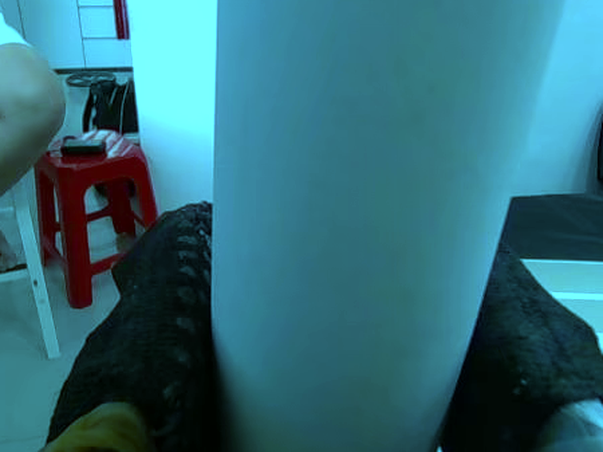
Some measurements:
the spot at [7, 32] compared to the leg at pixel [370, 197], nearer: the leg at pixel [370, 197]
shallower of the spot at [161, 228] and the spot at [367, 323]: the spot at [367, 323]
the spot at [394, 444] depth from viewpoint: 2.5 in
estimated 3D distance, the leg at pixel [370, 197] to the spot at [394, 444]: 1.2 in
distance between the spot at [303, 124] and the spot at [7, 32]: 43.8 in
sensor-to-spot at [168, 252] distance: 2.8 in
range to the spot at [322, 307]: 2.1 in
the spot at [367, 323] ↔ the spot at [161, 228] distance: 1.4 in
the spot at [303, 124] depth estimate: 2.0 in
